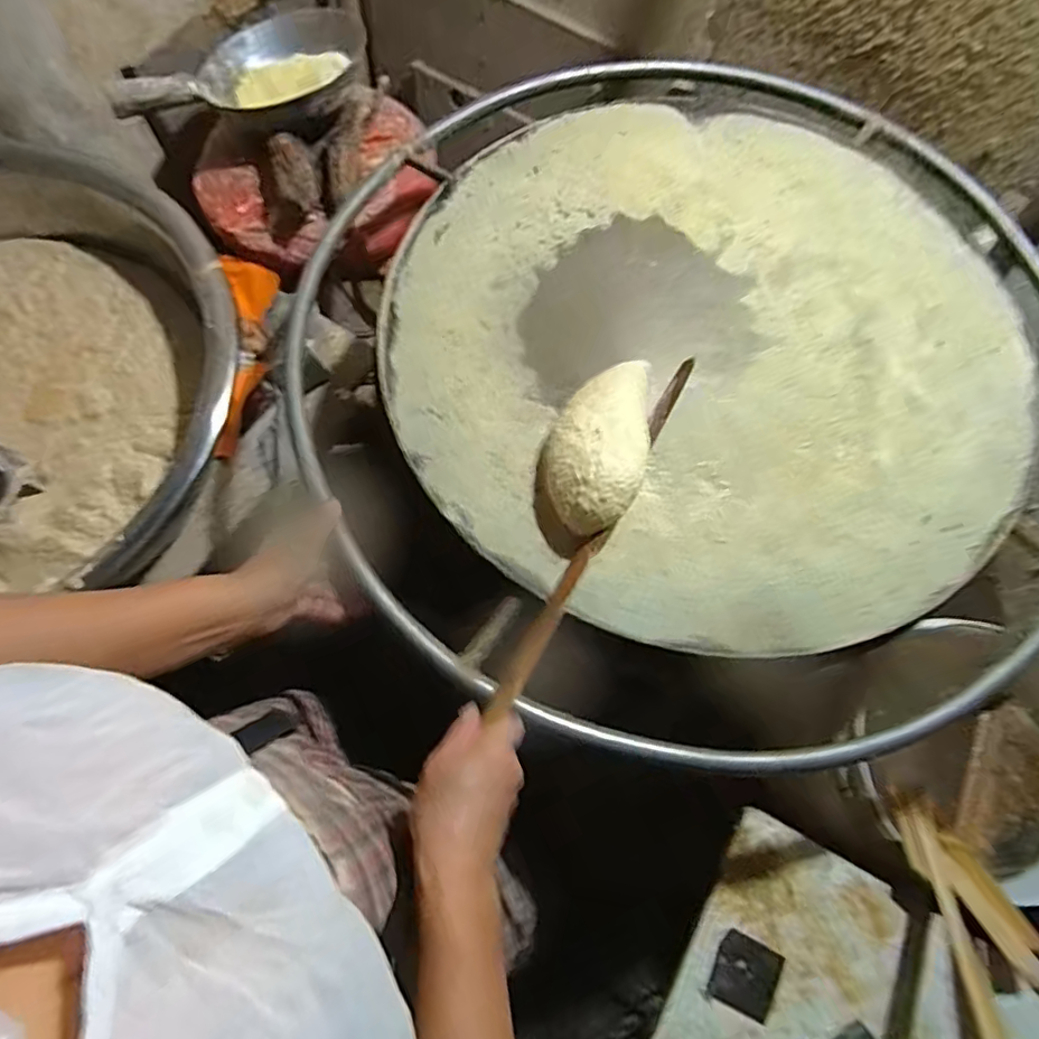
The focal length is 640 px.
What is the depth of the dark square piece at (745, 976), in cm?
60.8
